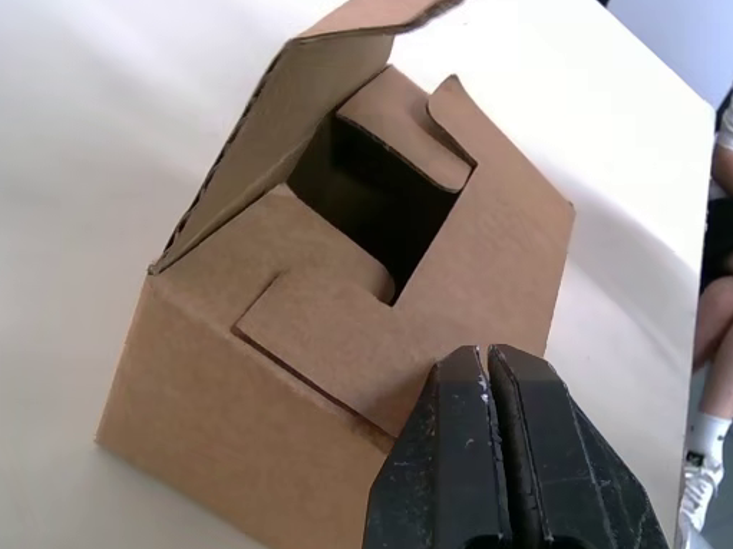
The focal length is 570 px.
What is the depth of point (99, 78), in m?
0.184
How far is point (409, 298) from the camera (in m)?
0.103
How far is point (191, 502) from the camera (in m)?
0.125
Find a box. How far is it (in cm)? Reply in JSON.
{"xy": [306, 384], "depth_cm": 8.9}
